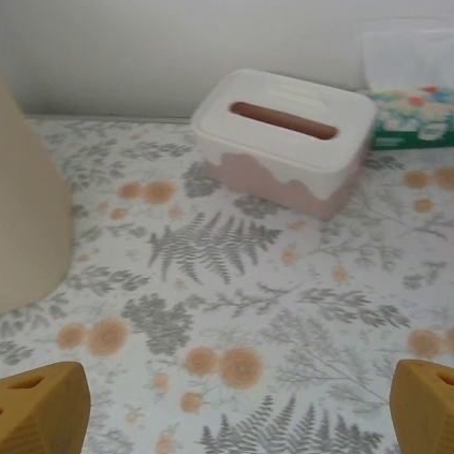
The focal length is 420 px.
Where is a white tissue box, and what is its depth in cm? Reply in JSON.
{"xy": [282, 138], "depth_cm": 45.5}
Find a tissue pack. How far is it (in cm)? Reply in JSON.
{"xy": [425, 117], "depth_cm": 48.0}
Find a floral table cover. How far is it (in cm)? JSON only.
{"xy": [239, 328], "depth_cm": 43.3}
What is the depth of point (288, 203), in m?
0.49
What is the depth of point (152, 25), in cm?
55.7
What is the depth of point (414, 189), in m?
0.50
